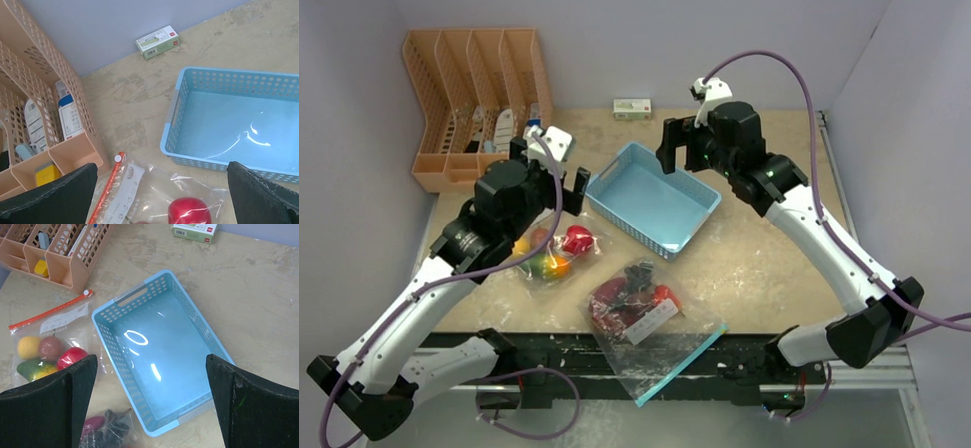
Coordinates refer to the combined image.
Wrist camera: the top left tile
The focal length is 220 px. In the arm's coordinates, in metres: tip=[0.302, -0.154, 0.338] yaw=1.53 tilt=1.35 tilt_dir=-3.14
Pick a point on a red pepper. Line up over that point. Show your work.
Red pepper: at (189, 220)
Where the gripper would land: (191, 218)
Gap right in the picture ≈ -0.003 m
Gap up in the picture ≈ -0.003 m
Picture right, in the arm's axes = (cos(yaw), sin(yaw)) = (cos(1.53), sin(1.53)) = (0.041, 0.999)
Picture up, in the arm's axes = (-sin(yaw), cos(yaw)) = (-0.999, 0.041)
Move = gap right × picture right + gap up × picture up = -0.003 × (0.041, 0.999) + (-0.003) × (-0.999, 0.041) = (0.003, -0.003) m
Goal = tip + move = (0.302, -0.154) + (0.003, -0.003) = (0.305, -0.157) m
Length of the move = √(0.003² + (-0.003)²) = 0.004 m
Already lined up (within 0.02 m)? 0.004 < 0.02, so yes
